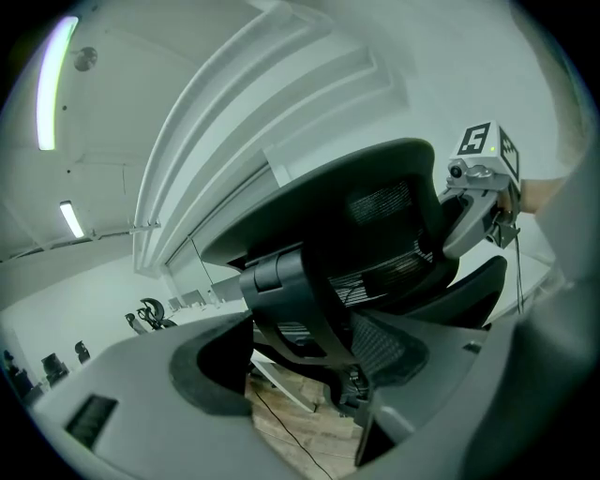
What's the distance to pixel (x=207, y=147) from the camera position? approximately 908 millimeters
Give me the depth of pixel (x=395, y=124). approximately 592 millimeters
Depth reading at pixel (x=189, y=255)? approximately 1920 millimeters
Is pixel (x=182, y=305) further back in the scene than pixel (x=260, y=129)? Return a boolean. true
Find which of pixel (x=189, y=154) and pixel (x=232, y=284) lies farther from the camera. pixel (x=232, y=284)
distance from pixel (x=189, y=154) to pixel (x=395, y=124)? approximately 1371 millimeters
